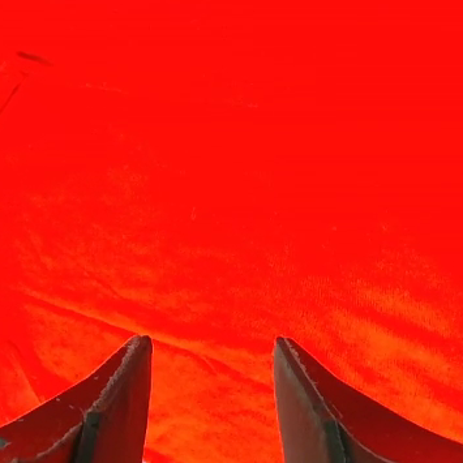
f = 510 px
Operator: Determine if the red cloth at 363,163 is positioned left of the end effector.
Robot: No
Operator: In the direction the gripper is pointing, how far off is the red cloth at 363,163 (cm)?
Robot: About 8.2 cm
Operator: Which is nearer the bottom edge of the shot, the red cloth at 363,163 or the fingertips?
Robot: The fingertips
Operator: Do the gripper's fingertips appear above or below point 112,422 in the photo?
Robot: Above
